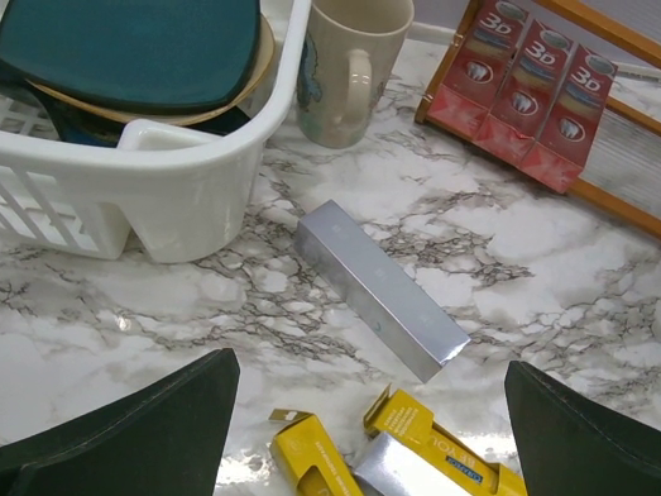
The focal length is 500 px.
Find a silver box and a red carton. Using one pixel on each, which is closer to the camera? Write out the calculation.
Silver box: at (405, 316), depth ~ 39.5 cm
Red carton: at (556, 157), depth ~ 49.3 cm
Depths: 39.5 < 49.3
Closer to the camera: silver box
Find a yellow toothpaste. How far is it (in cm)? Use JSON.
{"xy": [397, 414], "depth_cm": 36.8}
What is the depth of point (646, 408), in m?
0.469
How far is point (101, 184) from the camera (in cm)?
27.7
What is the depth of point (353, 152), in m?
0.508
